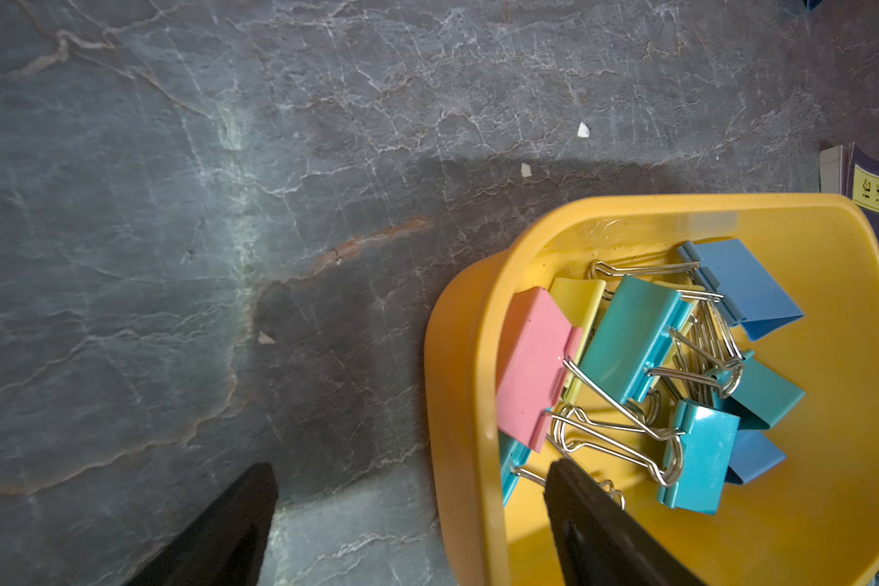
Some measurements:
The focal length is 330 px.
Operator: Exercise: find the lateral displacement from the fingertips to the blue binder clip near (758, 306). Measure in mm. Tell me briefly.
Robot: 176 mm right.
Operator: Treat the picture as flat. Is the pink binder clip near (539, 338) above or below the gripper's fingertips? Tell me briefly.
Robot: In the picture, the pink binder clip near (539, 338) is above the gripper's fingertips.
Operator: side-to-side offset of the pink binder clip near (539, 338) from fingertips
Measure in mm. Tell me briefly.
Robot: For the pink binder clip near (539, 338): 50 mm right.
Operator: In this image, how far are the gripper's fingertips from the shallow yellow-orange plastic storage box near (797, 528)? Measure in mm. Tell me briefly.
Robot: 222 mm, roughly.
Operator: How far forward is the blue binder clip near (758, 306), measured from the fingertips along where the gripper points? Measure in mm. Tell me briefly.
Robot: The blue binder clip near (758, 306) is 82 mm ahead.
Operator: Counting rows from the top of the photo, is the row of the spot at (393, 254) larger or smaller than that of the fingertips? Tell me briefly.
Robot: The row number is smaller for the spot at (393, 254).
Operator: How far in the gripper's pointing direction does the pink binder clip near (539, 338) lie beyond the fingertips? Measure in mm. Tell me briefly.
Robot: Roughly 45 mm ahead of the tips.
